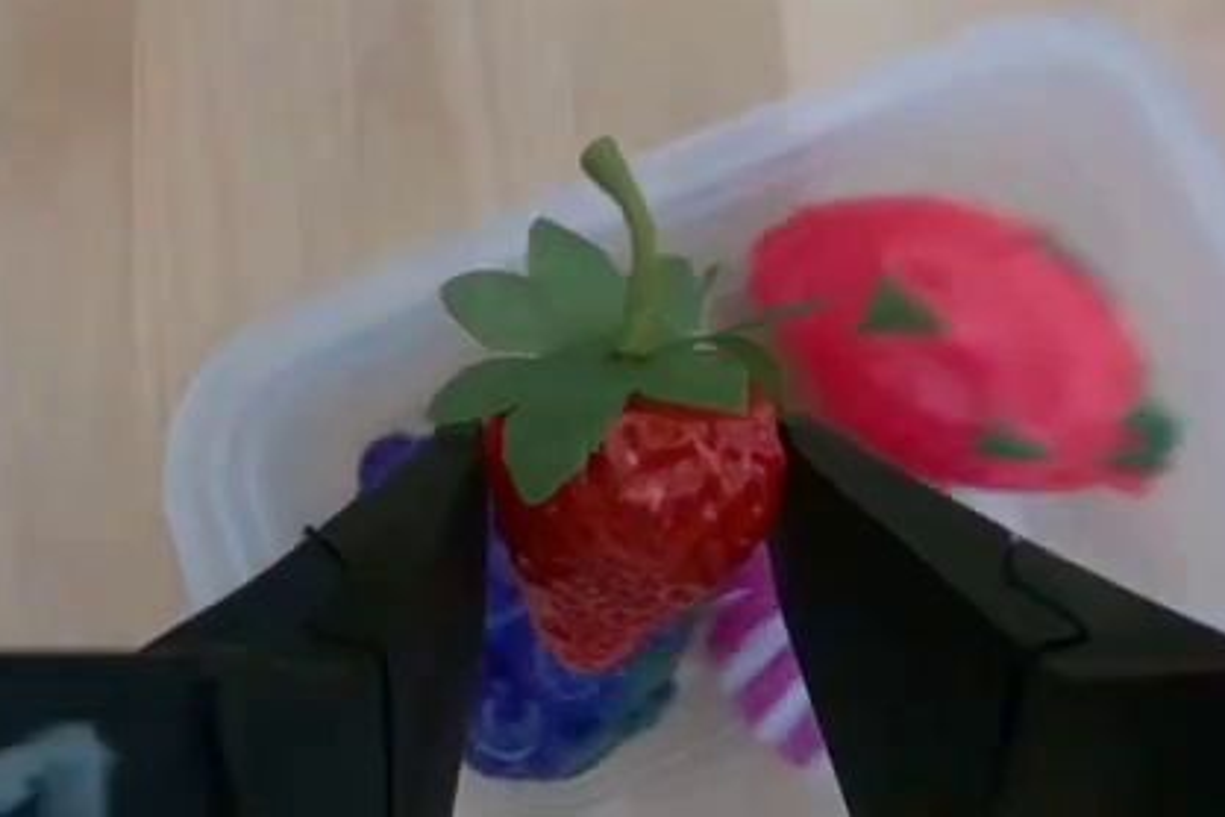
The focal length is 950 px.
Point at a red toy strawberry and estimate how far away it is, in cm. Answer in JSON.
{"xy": [624, 409], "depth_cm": 8.6}
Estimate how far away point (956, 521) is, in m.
0.077
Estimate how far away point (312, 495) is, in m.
0.185
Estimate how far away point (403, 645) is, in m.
0.064
